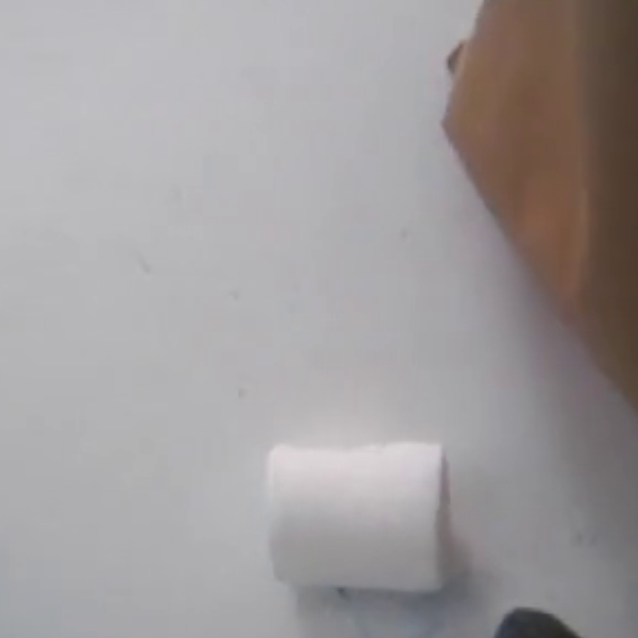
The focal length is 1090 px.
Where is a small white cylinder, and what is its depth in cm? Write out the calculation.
Location: (358, 515)
Endpoints: (270, 517), (447, 517)
Apparent size = 447 - 270 = 177 px
Real size ≈ 2.5 cm
Depth = focal length × real size / apparent size = 1090 × 2.5 / 177 = 15.4 cm
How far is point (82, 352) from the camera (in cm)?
18.1
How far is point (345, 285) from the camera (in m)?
0.177
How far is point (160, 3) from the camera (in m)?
0.188
